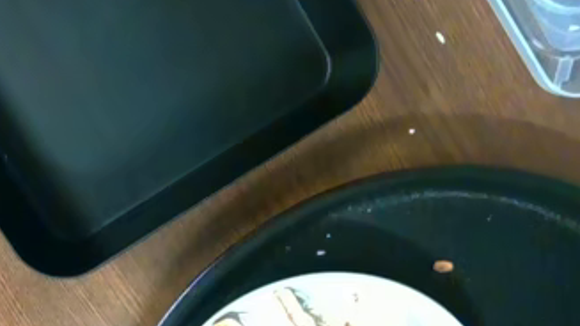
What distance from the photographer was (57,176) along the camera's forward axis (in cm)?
27.7

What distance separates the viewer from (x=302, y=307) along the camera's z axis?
304 millimetres

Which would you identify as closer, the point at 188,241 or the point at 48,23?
the point at 48,23

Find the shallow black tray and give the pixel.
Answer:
(98, 38)

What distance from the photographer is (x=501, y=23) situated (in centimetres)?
32.5

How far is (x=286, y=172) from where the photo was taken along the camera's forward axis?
30.6 centimetres

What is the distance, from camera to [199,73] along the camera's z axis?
0.950ft

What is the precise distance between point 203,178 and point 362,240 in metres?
0.091

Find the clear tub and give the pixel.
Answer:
(579, 20)

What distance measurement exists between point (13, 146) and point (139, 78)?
0.072 metres

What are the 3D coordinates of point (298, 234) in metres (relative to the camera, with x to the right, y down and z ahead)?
(0.003, 0.037, 0.303)

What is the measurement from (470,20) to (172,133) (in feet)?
0.544

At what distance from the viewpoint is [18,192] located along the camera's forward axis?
272 millimetres

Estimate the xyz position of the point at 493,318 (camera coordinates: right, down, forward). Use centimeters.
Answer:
(10.9, 8.5, 33.5)

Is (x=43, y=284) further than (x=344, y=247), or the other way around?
(x=344, y=247)

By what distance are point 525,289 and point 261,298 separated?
0.147m

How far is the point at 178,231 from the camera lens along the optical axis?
29.5 centimetres

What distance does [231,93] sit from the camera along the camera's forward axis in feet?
0.965

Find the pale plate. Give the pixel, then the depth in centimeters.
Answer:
(398,325), 31.2 centimeters
